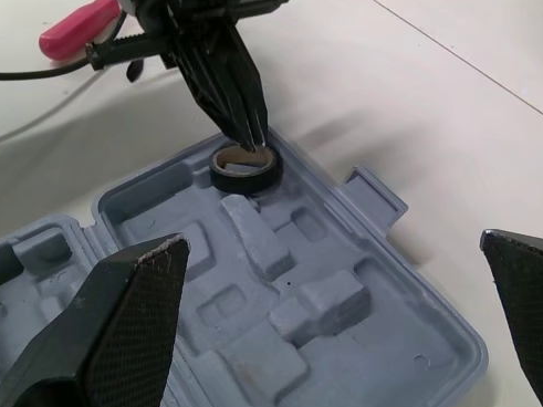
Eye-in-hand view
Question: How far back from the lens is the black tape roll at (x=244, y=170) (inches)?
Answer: 10.6

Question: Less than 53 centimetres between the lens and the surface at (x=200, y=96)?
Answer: Yes.

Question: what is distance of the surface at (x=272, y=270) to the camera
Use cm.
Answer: 23.1

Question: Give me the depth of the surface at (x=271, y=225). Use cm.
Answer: 25.1

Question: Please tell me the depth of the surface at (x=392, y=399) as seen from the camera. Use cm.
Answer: 19.0

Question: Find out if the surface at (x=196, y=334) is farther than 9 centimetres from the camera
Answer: Yes.

